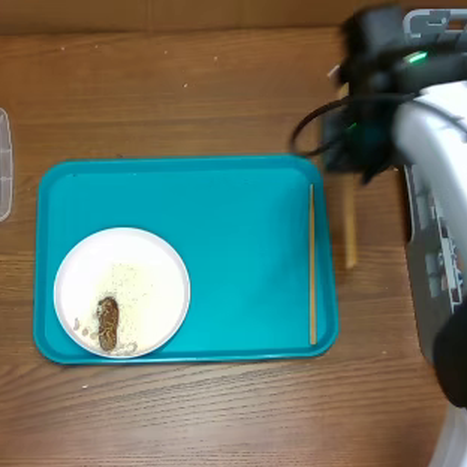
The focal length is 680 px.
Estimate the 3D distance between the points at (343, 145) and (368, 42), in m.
0.129
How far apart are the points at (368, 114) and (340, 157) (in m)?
0.136
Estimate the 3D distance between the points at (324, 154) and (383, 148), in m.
0.070
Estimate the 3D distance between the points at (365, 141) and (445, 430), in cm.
29.2
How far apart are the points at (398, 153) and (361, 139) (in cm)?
7.6
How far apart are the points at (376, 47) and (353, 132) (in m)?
0.097
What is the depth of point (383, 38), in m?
0.643
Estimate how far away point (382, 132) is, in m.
0.661
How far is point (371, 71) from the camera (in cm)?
59.2
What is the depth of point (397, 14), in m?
0.647
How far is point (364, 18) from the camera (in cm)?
65.6
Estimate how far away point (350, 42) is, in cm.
67.7
